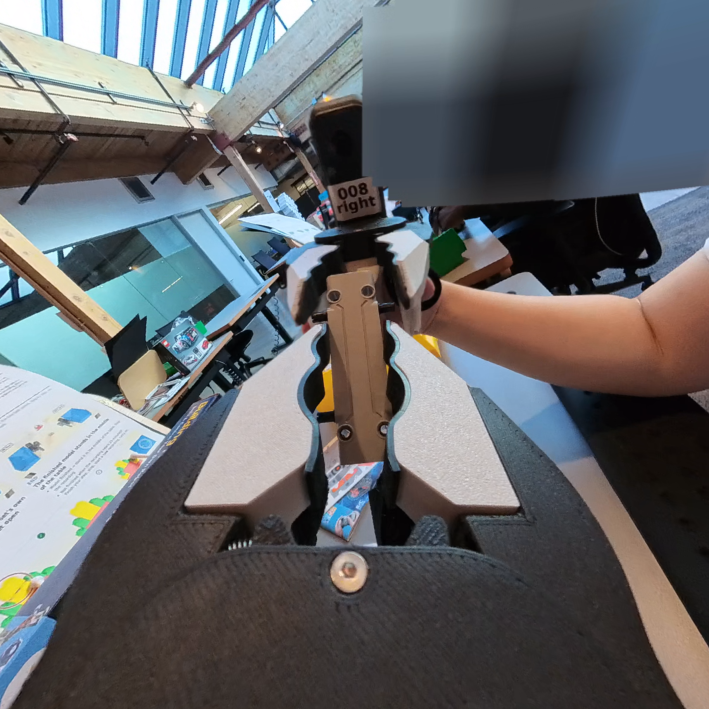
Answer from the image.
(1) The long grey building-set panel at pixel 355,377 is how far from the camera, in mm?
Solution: Maybe 137 millimetres.
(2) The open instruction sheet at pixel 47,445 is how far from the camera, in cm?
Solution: The depth is 40.8 centimetres.
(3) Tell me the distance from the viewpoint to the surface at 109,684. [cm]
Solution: 4.0 centimetres.
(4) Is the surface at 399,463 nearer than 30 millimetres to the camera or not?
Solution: no
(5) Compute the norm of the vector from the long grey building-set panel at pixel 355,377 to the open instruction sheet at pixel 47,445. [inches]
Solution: Around 19.3 inches.
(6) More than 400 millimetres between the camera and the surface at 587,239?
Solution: yes
